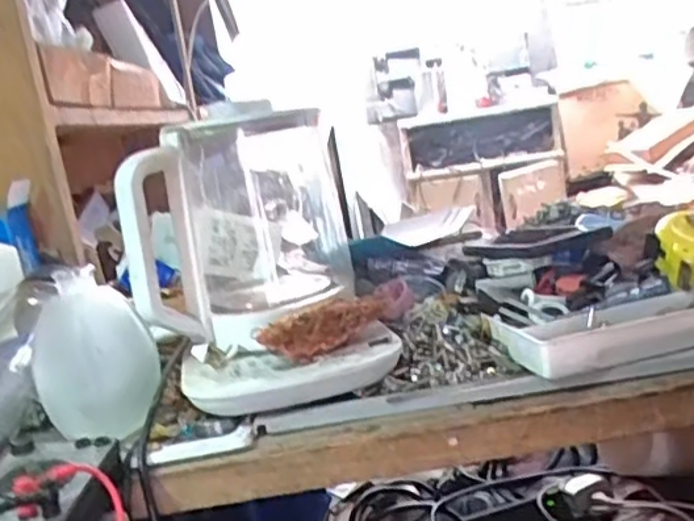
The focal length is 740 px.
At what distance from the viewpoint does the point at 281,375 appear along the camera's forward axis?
0.525 meters

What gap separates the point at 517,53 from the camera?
2.428 meters

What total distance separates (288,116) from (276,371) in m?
0.195

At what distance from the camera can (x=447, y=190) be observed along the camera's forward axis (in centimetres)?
261.1

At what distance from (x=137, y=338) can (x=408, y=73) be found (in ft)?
6.817

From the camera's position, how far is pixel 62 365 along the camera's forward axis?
1.787 ft

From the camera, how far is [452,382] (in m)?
0.531

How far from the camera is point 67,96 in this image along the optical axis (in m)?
1.096

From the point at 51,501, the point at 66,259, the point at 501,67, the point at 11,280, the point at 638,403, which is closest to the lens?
the point at 51,501

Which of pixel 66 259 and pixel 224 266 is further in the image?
pixel 66 259

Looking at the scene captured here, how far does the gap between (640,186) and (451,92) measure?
30.54 inches

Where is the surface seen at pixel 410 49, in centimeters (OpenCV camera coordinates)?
(20.7, -68.5, 241.4)

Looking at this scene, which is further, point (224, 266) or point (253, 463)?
point (224, 266)

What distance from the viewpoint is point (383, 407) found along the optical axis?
52.2 centimetres

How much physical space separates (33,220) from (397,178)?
69.91 inches

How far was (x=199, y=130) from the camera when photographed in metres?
0.566

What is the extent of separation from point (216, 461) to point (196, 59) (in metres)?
1.325

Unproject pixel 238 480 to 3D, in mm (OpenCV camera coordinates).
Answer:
(-74, 150, 506)

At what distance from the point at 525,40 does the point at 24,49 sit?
1.795 metres

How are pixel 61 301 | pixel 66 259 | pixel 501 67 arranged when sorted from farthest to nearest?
pixel 501 67 > pixel 66 259 > pixel 61 301

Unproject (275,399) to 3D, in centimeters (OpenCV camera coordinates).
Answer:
(-5.0, 9.7, 52.1)

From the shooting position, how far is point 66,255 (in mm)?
1029

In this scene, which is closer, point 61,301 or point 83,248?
point 61,301
